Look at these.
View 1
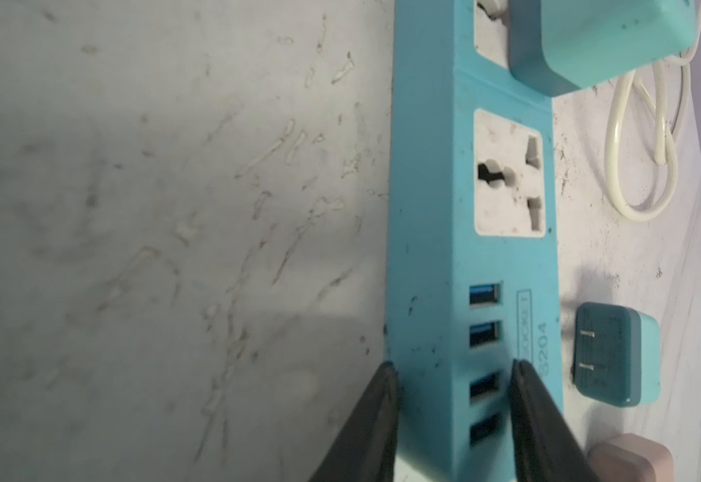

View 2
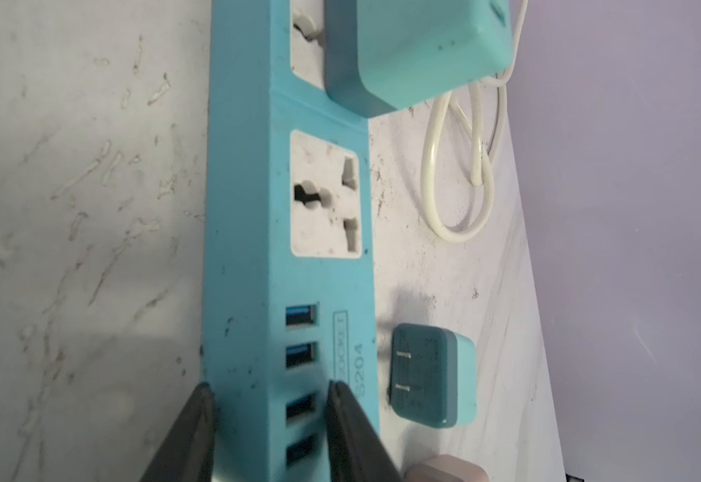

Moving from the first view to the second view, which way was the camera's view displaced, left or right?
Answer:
Right
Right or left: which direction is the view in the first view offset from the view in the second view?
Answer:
Left
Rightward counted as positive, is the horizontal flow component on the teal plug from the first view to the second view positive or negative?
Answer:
Negative
